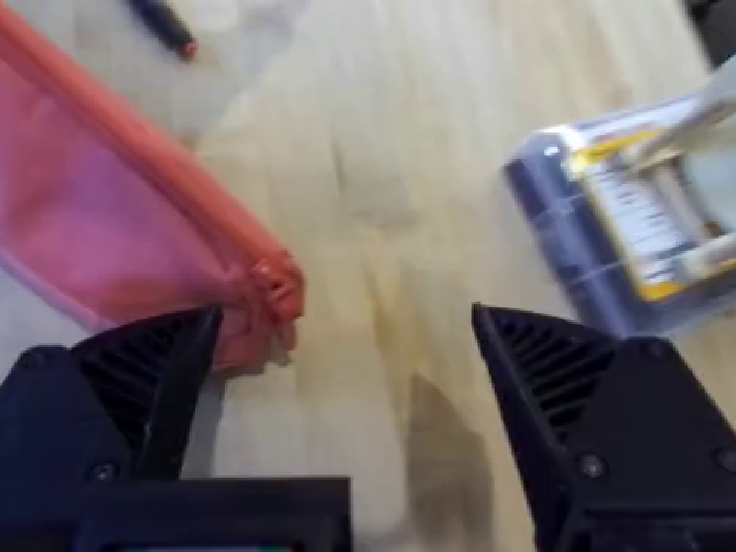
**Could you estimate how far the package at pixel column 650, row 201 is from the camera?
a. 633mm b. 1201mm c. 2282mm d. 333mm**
d

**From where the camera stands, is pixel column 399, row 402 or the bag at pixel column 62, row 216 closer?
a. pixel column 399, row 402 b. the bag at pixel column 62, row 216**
b

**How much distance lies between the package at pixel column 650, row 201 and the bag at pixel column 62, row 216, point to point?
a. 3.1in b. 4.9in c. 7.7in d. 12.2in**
d

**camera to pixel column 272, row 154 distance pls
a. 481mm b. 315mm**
b

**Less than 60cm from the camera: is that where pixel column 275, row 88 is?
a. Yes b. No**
a

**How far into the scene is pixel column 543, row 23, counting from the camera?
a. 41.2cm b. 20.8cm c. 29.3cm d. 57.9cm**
a

